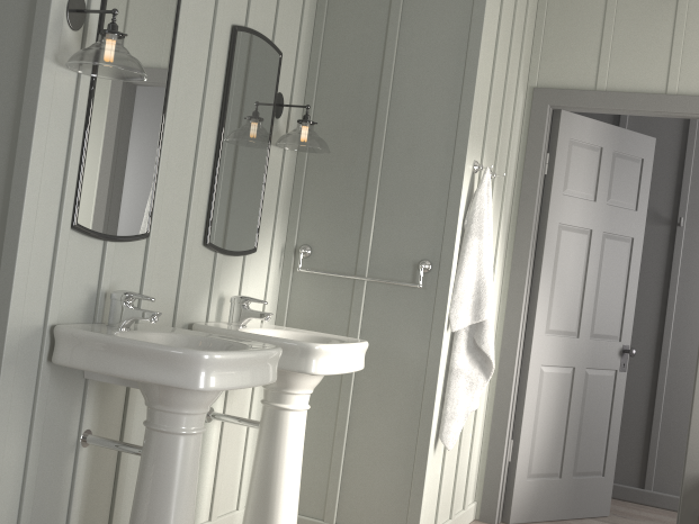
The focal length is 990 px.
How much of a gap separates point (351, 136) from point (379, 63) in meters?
0.33

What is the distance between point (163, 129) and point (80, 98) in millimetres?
456

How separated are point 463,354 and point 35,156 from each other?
6.97 ft

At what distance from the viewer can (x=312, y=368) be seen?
346cm

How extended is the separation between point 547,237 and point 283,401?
1953 millimetres

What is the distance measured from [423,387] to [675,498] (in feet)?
8.43

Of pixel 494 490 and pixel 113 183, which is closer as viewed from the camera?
pixel 113 183

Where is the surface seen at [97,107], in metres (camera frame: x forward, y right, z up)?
(2.95, -0.76, 0.46)

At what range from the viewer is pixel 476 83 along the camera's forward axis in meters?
4.11

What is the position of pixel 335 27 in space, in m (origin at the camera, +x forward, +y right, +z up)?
(4.34, -0.06, 1.03)

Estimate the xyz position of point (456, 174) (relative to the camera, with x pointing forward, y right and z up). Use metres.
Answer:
(4.11, 0.44, 0.36)

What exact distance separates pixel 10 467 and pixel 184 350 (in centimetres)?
63

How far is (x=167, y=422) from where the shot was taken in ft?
9.60

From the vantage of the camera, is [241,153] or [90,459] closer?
[90,459]

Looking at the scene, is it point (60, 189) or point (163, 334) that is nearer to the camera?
point (60, 189)

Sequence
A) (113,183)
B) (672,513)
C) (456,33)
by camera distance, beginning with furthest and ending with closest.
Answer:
(672,513) → (456,33) → (113,183)

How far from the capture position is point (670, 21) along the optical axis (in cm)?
484

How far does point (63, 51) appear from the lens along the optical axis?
9.19 feet

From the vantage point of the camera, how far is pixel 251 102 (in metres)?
3.87

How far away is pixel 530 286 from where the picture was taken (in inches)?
200

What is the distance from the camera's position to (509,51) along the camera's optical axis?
4607 millimetres

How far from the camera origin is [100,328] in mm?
3003

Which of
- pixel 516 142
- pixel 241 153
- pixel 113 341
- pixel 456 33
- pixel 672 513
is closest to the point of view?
pixel 113 341
